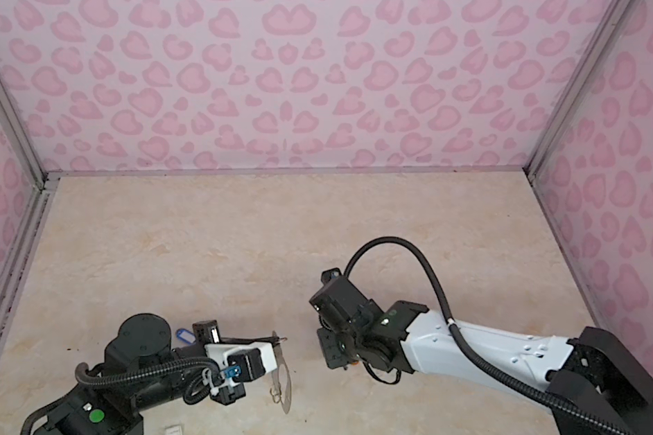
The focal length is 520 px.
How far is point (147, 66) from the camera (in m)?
1.044
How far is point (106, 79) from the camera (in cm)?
106.4
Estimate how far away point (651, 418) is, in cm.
47.0
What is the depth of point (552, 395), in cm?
45.8
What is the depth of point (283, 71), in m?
1.056
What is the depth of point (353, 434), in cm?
85.5
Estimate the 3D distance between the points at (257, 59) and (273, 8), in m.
0.108
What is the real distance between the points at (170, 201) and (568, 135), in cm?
88.7
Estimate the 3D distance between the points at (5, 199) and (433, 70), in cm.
95.1
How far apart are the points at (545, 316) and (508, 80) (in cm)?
48.2
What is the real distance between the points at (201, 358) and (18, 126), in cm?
77.3
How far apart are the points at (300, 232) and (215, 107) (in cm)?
32.8
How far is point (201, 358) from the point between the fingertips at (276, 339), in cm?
11.7
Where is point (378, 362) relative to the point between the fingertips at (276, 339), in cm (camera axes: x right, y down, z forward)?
12.5, 1.8, -5.0
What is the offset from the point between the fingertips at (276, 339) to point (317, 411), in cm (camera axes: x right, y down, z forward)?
7.5, 16.5, 18.2
